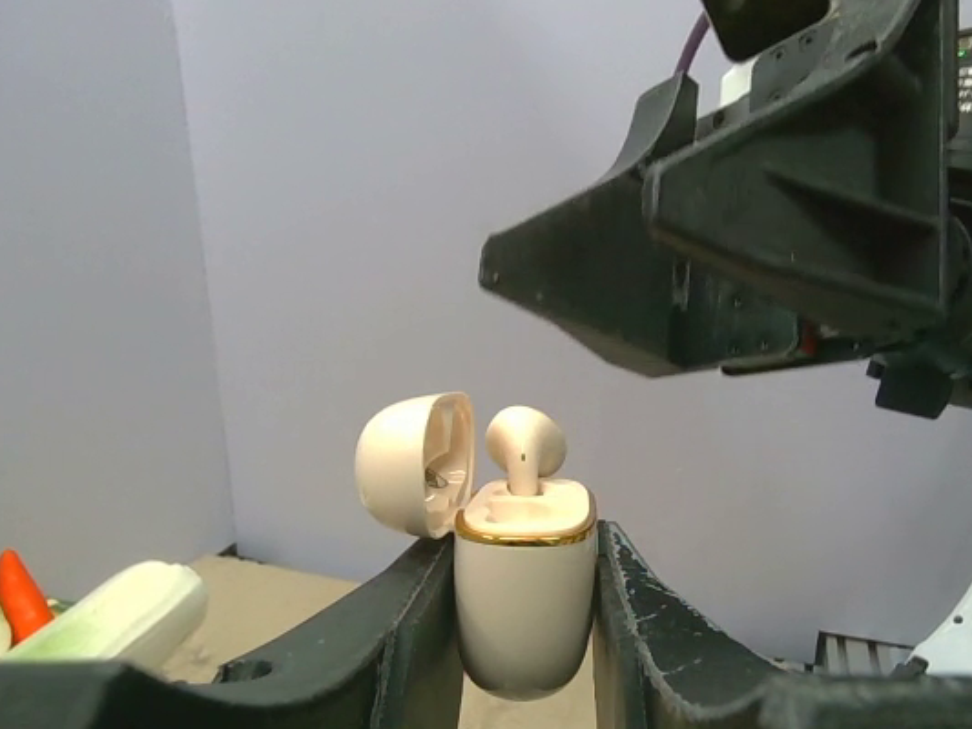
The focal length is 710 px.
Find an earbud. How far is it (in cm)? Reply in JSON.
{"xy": [524, 438], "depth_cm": 13.5}
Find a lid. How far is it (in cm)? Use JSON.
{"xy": [414, 451], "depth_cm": 10.3}
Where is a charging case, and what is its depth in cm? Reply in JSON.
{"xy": [527, 547], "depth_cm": 10.5}
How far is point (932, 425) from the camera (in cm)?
64.5
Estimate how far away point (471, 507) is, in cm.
12.0
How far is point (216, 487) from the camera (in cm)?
89.4
